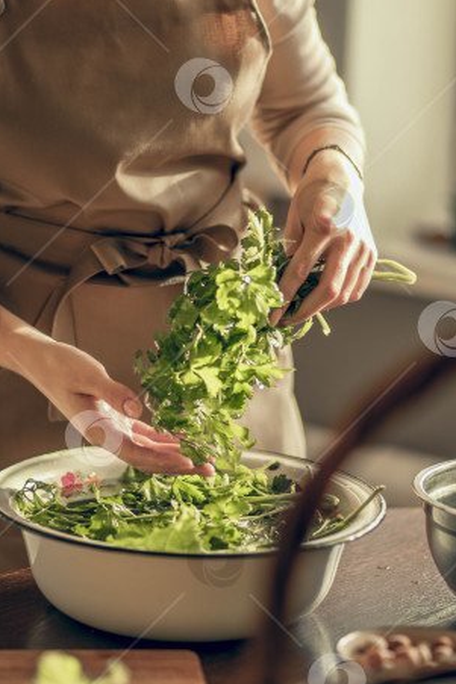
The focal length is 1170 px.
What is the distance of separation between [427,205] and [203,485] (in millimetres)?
2027

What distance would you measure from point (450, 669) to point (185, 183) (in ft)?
2.69

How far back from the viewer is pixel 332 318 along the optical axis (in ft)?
9.71

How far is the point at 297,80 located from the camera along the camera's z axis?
159cm

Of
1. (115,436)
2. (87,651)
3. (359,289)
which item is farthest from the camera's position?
(359,289)

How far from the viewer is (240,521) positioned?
111 centimetres

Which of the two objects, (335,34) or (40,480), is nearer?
(40,480)

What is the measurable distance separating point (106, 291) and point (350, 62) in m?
1.49

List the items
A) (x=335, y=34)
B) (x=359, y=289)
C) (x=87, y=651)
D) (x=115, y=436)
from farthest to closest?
(x=335, y=34), (x=359, y=289), (x=115, y=436), (x=87, y=651)

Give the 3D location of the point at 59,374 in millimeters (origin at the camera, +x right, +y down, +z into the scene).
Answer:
(-178, 34, 1226)

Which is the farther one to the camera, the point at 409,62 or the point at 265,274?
the point at 409,62

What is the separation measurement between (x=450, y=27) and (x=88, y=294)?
176 cm

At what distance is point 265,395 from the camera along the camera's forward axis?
5.18 feet

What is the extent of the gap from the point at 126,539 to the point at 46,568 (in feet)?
0.27

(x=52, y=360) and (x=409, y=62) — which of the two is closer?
(x=52, y=360)

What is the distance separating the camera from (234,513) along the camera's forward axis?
3.59ft

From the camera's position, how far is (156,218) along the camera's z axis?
4.91ft

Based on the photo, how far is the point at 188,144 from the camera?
148 centimetres

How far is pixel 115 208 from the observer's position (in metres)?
1.46

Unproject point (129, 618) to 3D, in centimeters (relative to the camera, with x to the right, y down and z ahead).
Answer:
(-9, 24, 101)

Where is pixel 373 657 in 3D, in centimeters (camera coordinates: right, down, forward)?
(11, 24, 90)

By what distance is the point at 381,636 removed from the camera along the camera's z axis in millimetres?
946

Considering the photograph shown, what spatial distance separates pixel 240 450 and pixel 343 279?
235 mm
